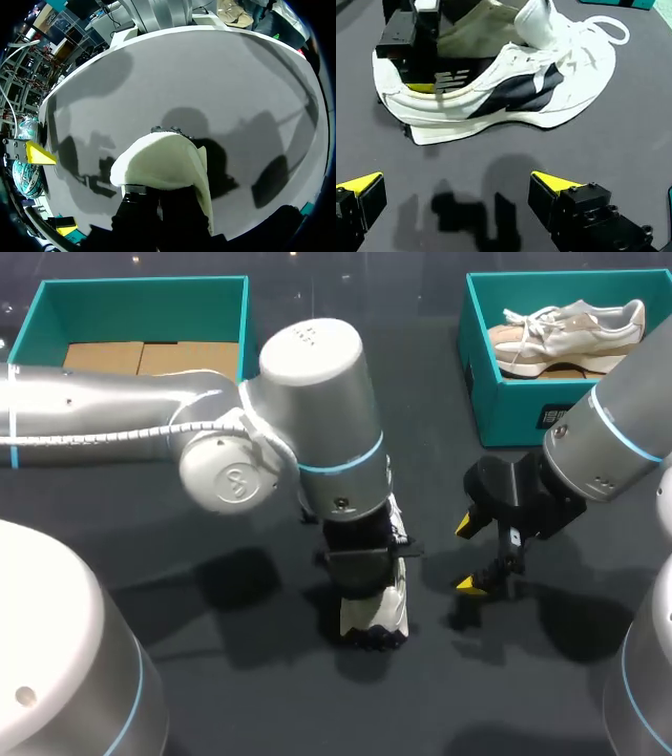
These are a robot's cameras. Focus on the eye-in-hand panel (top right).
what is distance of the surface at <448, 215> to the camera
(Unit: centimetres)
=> Roughly 20.1 cm.
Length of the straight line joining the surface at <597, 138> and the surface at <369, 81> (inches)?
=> I get 13.1 in.
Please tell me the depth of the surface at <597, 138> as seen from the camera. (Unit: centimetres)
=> 25.3 cm from the camera.
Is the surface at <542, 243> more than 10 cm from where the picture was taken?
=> yes
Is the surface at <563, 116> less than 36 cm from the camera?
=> yes
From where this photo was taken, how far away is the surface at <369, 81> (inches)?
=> Roughly 9.7 in from the viewpoint.
